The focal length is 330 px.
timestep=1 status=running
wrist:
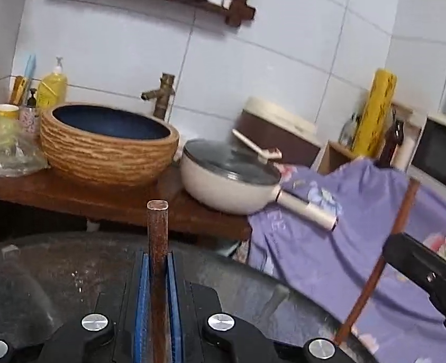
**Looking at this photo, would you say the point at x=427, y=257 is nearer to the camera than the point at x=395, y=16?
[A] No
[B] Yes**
[B] Yes

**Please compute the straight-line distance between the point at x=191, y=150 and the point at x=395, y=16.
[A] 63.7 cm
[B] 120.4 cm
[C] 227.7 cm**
[B] 120.4 cm

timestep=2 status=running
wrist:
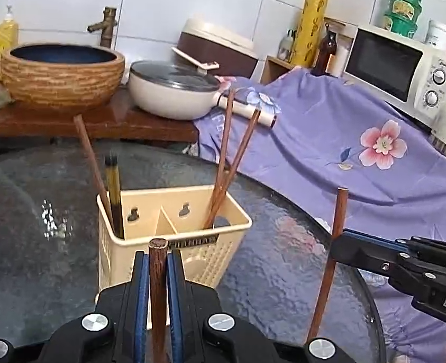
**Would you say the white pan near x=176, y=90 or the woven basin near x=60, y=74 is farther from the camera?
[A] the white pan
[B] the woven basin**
[A] the white pan

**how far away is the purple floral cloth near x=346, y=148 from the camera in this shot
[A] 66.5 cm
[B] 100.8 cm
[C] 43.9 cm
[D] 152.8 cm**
[B] 100.8 cm

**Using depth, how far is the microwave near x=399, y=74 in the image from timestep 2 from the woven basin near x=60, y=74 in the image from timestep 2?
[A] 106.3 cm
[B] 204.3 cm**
[A] 106.3 cm

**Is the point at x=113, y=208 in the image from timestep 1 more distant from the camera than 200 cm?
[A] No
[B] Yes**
[A] No

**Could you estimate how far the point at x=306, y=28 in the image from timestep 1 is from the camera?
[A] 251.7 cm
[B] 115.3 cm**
[B] 115.3 cm

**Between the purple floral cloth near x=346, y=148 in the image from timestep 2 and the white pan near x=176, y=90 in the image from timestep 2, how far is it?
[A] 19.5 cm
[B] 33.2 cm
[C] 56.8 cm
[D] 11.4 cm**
[C] 56.8 cm

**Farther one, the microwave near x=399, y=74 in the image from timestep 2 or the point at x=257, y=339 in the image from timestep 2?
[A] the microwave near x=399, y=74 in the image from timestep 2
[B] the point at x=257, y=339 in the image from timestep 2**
[A] the microwave near x=399, y=74 in the image from timestep 2

